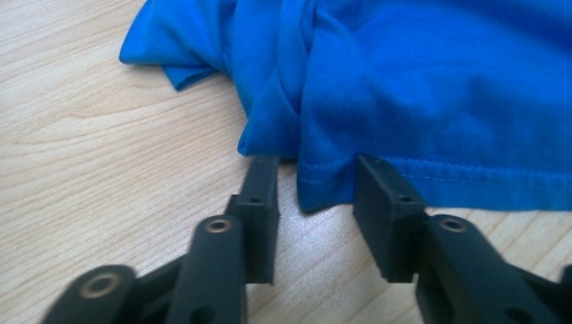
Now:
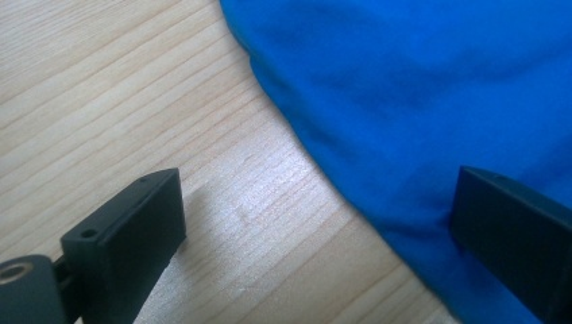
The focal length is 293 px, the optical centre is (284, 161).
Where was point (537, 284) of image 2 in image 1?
on the gripper
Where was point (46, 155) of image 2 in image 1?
out of view
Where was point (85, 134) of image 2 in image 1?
out of view
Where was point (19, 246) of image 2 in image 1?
out of view
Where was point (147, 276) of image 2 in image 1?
on the gripper
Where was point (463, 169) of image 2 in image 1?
on the gripper
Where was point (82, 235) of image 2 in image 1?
on the gripper
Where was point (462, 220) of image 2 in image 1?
on the gripper
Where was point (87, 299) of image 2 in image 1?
on the gripper
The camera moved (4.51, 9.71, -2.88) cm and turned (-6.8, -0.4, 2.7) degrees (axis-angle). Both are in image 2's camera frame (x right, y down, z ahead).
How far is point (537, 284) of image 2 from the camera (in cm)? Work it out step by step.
Match in image 1: it moves with the camera, so can't triangulate
Estimated depth ≈ 6.2 cm
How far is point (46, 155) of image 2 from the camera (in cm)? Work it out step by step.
Match in image 1: out of view, so can't triangulate
Estimated depth ≈ 11.0 cm
